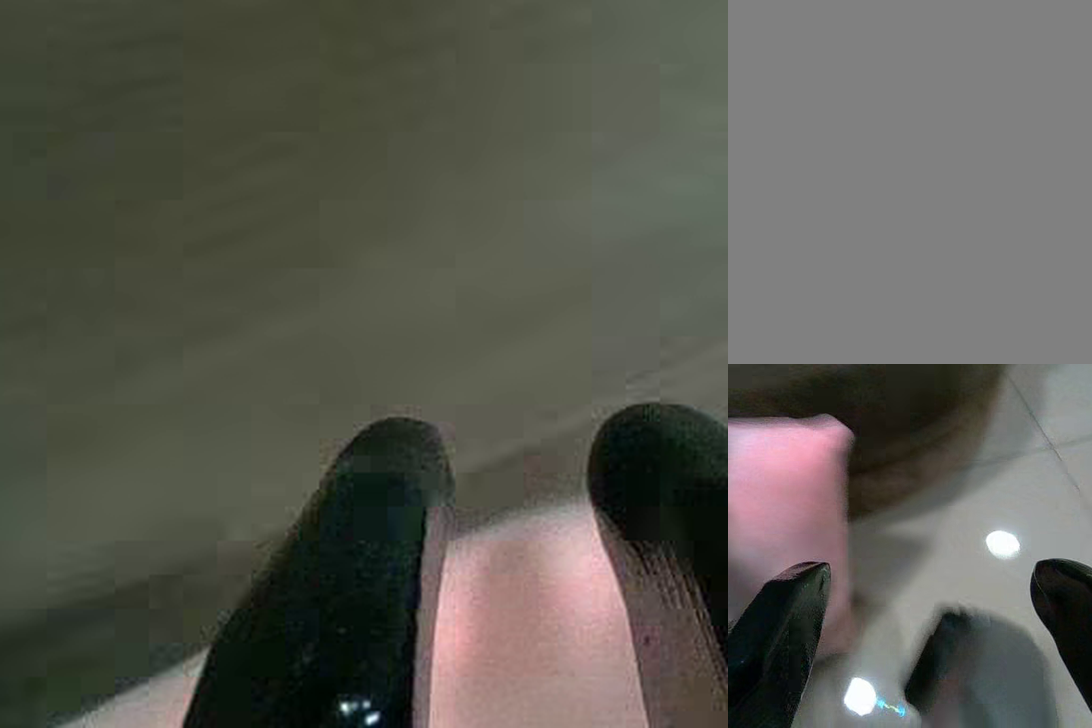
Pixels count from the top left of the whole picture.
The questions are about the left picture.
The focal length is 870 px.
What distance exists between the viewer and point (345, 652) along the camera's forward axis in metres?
0.06

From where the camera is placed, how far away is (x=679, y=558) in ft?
0.23

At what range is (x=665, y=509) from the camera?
0.244 feet

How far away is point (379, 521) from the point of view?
71 mm

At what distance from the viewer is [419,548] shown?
7.2 cm

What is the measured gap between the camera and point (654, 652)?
0.08m
